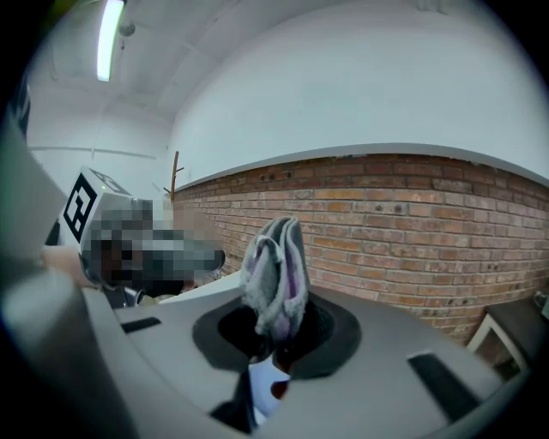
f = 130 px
**How much depth separates the point at column 395, row 210 from the point at column 159, row 198 in centimeters? Answer in JSON.**
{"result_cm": 171.1}

**How far is the point at column 159, row 198 to the point at column 347, row 250 in centimeters? Answer in JSON.**
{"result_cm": 327.2}

**Which is farther out, the point at column 233, row 193 or the point at column 344, row 113? Answer in JSON.**
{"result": "point at column 233, row 193"}

**So how far away from us is the point at column 335, row 228 in this picture in centimeters? Answer in JSON.**
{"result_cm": 58.4}

**Can you measure the point at column 352, row 257 to the point at column 344, row 113 in centimeters? Answer in JSON.**
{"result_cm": 62.1}

**I'd like to know the distance between the point at column 395, row 210 and the point at column 335, row 228. (in centimeters) Answer in JSON.**
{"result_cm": 27.9}

**Find the distance between the point at column 347, row 250 and the camera. (in centimeters) Answer in JSON.**
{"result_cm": 55.6}

**Please report the distance between the lens and the point at column 352, row 257. (in centimeters) Answer in JSON.**
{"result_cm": 54.2}

